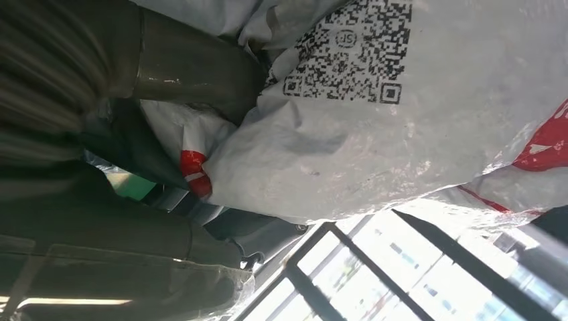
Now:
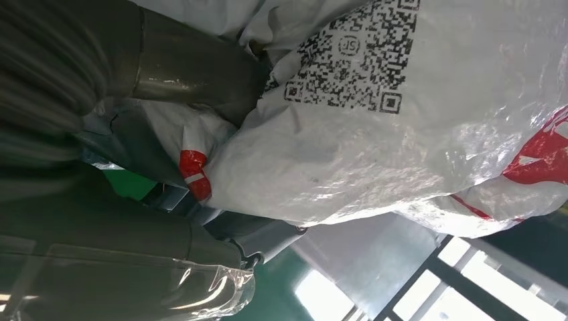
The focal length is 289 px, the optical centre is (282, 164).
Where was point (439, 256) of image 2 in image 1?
hidden
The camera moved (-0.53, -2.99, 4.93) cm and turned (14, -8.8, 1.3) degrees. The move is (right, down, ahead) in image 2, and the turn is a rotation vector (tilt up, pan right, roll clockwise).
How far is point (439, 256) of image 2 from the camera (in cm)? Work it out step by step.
In image 1: hidden, so can't triangulate
Estimated depth ≈ 259.1 cm
